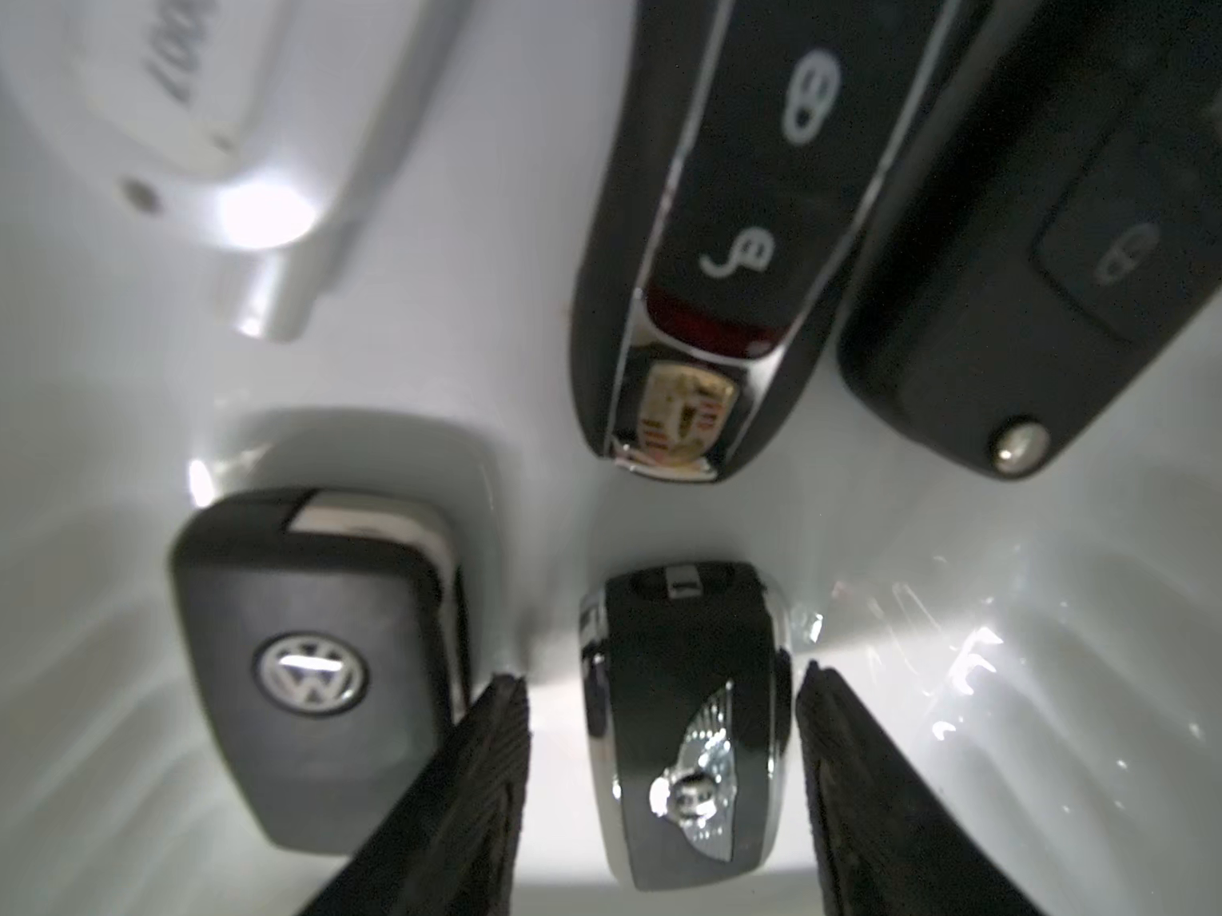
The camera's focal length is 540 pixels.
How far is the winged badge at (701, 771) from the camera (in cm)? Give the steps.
Real span ≈ 1.2 cm
Opposite edges: (663, 771), (734, 771)
Span in pixels = 734 − 663 = 71 px
Depth = focal length × real span / span in pixels = 540 × 1.2 / 71 = 9.1 cm
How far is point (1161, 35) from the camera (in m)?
0.052
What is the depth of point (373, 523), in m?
0.076
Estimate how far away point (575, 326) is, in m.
0.067
